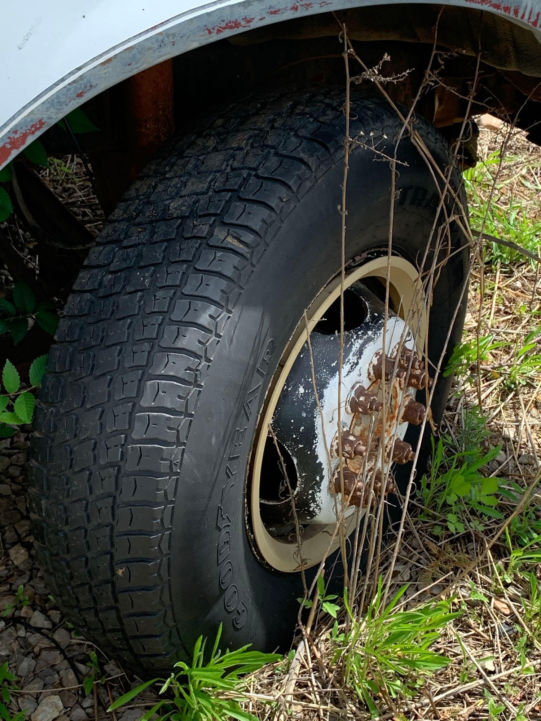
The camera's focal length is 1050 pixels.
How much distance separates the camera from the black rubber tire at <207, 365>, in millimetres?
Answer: 1135 millimetres
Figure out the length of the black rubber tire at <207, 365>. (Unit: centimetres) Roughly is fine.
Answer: 67 centimetres
